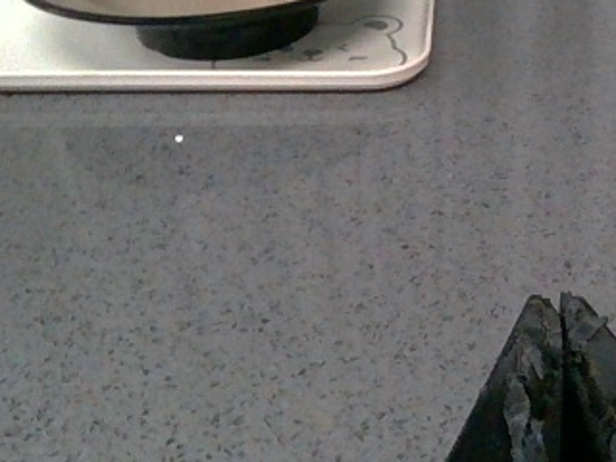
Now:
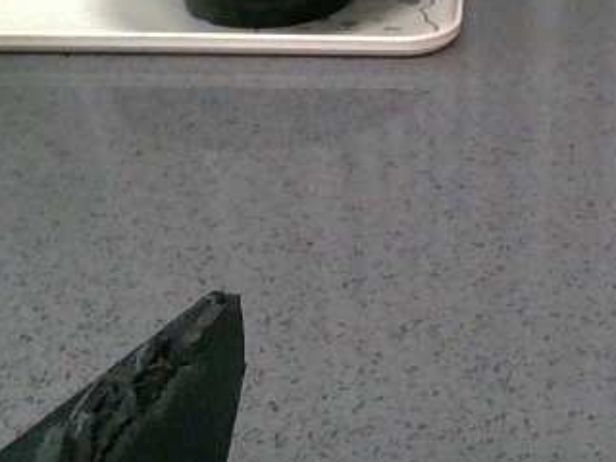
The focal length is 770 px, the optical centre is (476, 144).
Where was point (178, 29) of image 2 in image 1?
[128, 65]
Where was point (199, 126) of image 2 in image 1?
[148, 178]
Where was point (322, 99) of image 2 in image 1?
[282, 142]
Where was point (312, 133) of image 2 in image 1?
[271, 185]
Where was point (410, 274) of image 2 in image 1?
[374, 357]
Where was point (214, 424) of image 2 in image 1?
on the gripper
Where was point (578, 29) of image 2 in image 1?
[554, 54]
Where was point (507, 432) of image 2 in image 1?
out of view
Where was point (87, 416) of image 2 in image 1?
on the gripper
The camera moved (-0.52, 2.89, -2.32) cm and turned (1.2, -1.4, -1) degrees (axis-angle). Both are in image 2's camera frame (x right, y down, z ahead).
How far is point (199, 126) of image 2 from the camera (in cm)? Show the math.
Same point in image 1: (148, 178)
Lens distortion: small
Corrected for the turn = (148, 178) rotated by (-1.2, 1.4, 1) degrees = (169, 188)
Disparity in y = 188 - 126 = 62 px
Pixels from centre = 188 - 144 = 44 px
Depth = (focal length * move down - pixels from centre * move ahead) / disparity = (770 * 2.89 - 44 * (-2.32)) / 62 = (2225.3 - (-102.08)) / 62 = 2327.38 / 62 = 37.5 cm
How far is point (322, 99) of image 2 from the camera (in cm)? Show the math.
Same point in image 1: (282, 142)
Lens distortion: small
Corrected for the turn = (282, 142) rotated by (-1.2, 1.4, 1) degrees = (302, 155)
Disparity in y = 155 - 99 = 56 px
Pixels from centre = 155 - 144 = 11 px
Depth = (focal length * move down - pixels from centre * move ahead) / disparity = (770 * 2.89 - 11 * (-2.32)) / 56 = (2225.3 - (-25.52)) / 56 = 2250.82 / 56 = 40.2 cm
